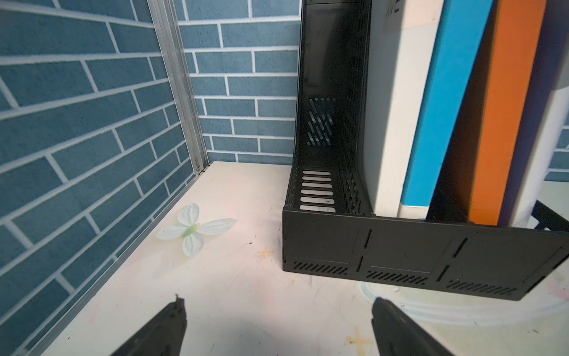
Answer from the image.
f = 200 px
12 cm: is pixel (332, 337) farther than that from the camera? Write 1 for yes and 0 for no. 1
What's the range from the camera to pixel (142, 18)? In centimetres, please. Leave out the unit. 33.9
Give the depth of pixel (186, 42) relative to the camera. In centimetres, please. Leave out the unit. 39.3
How far away from the viewer does pixel (320, 228) sit? In centimetres, please. Leave out the unit. 19.9
From this vantage point, how far off is pixel (105, 170)? In centimetres, please. Leave out the unit. 29.5
Need depth of pixel (401, 144) from the camera. In centimetres, please. Leave out the unit. 15.7
Not the pixel distance, the real one: how far is pixel (332, 337) from pixel (186, 42)? In centimetres, please. Leave out the unit. 50.6
